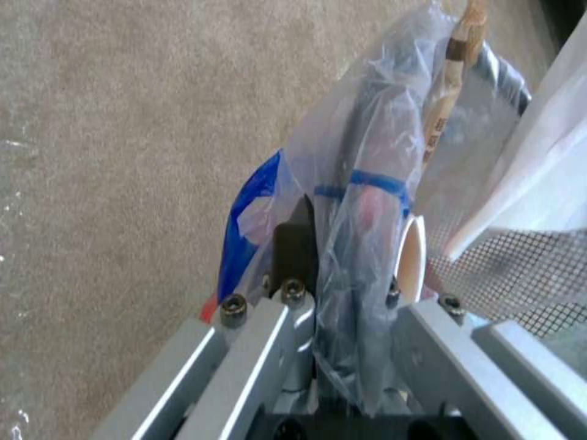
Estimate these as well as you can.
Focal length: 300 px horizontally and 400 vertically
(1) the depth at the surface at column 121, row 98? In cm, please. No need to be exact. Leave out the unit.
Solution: 41
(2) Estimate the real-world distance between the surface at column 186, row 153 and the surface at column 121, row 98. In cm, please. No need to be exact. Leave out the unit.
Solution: 10
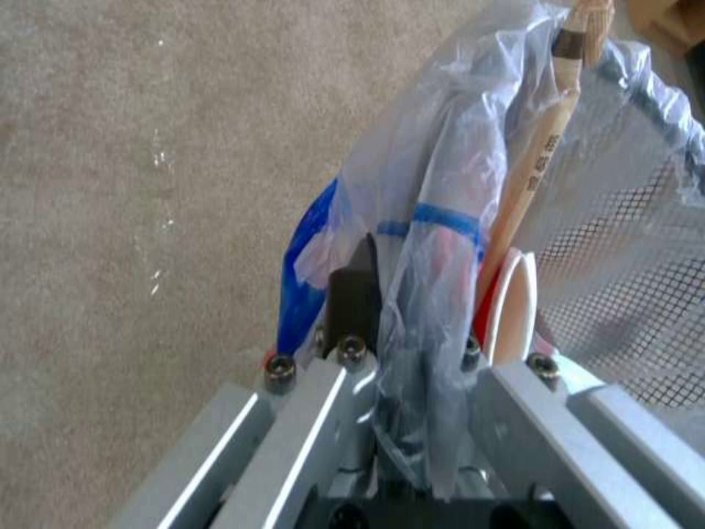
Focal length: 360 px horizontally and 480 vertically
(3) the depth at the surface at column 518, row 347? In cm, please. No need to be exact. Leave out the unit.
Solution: 15
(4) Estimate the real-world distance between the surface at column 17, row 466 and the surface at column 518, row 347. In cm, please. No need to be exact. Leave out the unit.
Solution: 43
